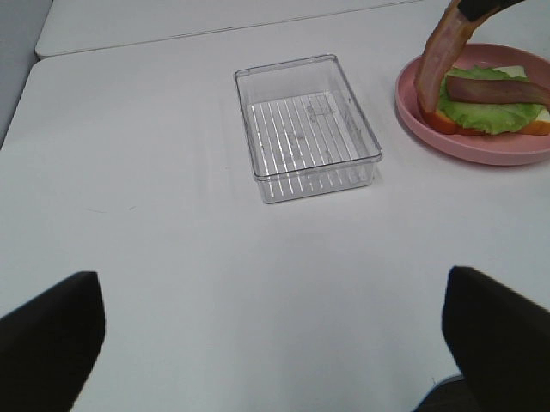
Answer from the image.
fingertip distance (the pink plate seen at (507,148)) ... 44.7 centimeters
